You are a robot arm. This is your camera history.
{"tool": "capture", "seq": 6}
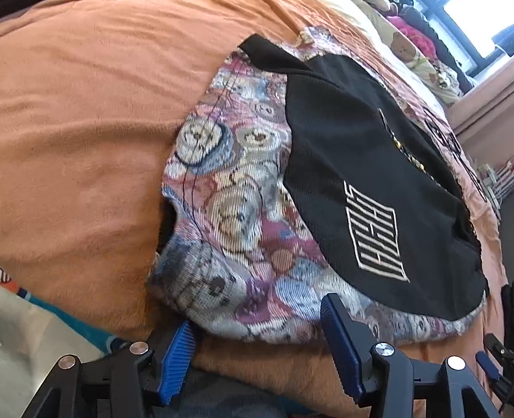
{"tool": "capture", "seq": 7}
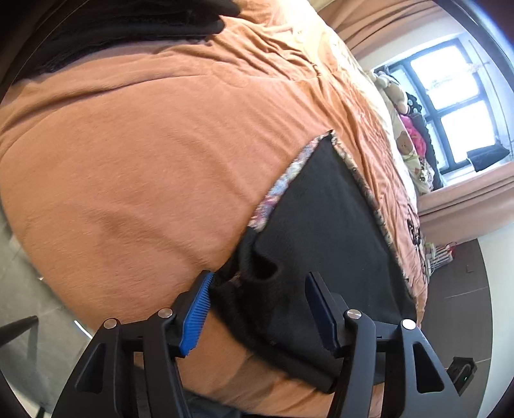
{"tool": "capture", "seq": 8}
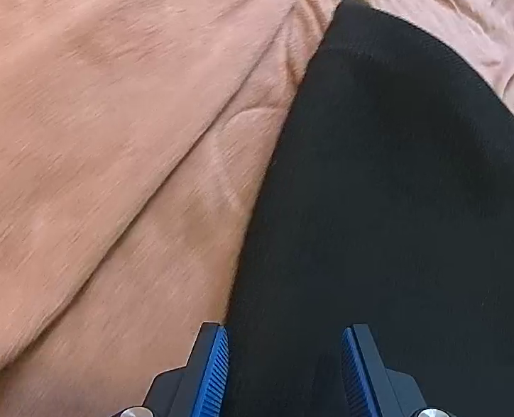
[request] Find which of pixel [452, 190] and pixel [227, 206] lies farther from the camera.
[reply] pixel [452, 190]
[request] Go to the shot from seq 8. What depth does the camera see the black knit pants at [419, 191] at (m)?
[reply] 0.173
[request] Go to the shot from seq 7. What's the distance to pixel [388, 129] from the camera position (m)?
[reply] 0.770
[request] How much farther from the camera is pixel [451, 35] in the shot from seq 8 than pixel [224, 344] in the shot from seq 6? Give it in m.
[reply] 0.203
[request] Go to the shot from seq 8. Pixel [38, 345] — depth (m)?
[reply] 0.105
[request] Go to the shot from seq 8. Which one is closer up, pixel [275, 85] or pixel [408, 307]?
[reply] pixel [408, 307]
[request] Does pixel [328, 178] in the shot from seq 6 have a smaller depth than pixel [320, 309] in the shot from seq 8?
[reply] no
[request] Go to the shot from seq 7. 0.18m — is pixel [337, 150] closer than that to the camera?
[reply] no
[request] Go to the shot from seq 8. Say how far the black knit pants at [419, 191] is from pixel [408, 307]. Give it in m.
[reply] 0.049
